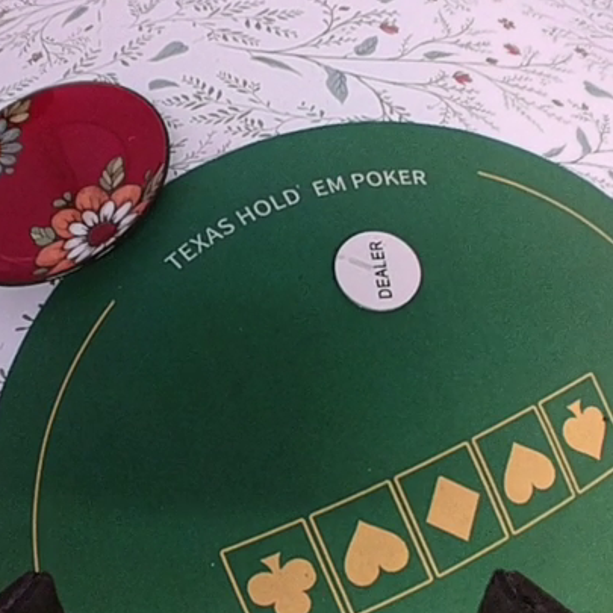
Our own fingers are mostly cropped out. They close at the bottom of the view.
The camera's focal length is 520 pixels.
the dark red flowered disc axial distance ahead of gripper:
251 mm
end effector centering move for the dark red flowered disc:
136 mm left, 59 mm up
